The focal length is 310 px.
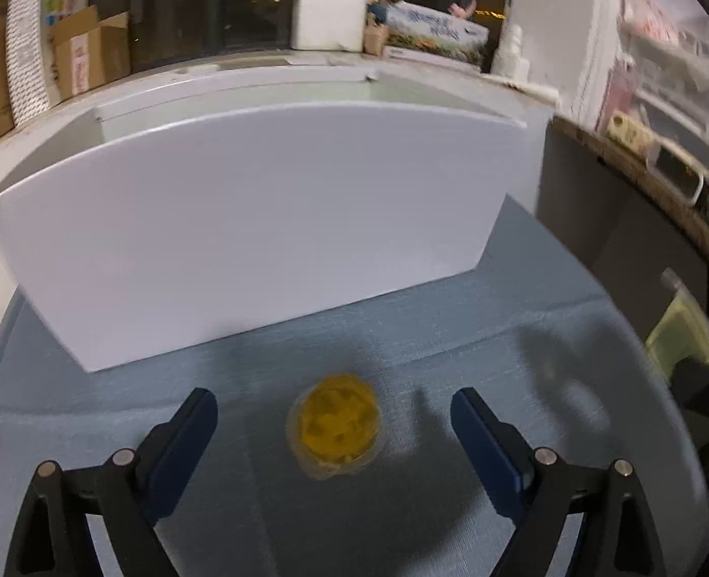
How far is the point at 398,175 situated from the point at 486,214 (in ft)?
0.276

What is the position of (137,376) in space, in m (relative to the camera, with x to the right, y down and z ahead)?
(-0.120, 0.048, 0.139)

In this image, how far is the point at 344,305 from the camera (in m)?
0.195

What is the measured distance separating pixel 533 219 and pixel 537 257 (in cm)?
8.7

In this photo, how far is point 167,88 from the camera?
0.671ft

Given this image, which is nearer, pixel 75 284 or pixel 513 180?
pixel 75 284

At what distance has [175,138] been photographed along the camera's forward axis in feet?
0.283

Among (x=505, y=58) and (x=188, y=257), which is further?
(x=505, y=58)

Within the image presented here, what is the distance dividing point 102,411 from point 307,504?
0.394 feet

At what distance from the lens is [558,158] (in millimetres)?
563

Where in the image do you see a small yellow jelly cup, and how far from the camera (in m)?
(336,429), 0.122 m

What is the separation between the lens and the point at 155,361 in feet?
0.485

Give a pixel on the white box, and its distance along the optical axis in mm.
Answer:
[250, 226], 127 mm

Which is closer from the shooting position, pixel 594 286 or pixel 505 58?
pixel 594 286

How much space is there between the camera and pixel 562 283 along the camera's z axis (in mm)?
241

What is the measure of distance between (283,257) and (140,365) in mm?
105

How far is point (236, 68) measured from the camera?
0.293m

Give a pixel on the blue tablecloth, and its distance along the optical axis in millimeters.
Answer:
(443, 536), 102 millimeters

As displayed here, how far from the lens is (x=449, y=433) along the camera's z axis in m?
0.140

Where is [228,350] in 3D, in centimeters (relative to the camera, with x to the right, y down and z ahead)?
(-6.9, 3.4, 16.1)
